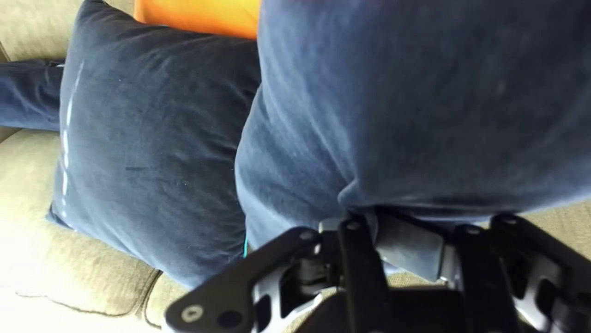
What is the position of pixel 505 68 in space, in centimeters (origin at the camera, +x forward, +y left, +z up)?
(10.9, -6.7, 3.2)

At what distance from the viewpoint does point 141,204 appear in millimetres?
534

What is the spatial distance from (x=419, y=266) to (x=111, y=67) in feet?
1.77

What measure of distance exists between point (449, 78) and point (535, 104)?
0.03 meters

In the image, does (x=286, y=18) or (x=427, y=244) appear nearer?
(x=427, y=244)

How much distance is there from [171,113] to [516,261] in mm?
463

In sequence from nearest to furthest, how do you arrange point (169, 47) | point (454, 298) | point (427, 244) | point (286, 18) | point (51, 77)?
point (454, 298)
point (427, 244)
point (286, 18)
point (169, 47)
point (51, 77)

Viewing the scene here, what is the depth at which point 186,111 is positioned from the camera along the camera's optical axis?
47.8 cm

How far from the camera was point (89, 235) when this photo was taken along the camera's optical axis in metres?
0.68

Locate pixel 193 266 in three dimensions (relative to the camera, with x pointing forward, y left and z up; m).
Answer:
(0.559, 0.172, -0.161)

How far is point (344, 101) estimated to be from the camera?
125 millimetres

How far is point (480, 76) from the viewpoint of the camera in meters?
0.11

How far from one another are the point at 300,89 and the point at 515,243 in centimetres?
9.3

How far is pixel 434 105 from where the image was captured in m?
0.12

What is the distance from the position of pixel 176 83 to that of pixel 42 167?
0.50 meters

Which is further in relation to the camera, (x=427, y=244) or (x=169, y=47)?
(x=169, y=47)

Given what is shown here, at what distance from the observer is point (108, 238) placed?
1.984 ft

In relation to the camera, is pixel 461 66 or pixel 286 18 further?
pixel 286 18

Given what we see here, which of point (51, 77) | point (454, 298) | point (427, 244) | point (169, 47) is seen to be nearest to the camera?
point (454, 298)

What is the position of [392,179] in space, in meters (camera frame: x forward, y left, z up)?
(0.125, -0.035, -0.004)

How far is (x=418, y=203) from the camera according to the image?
127mm

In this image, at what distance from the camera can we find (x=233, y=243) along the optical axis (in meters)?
0.55
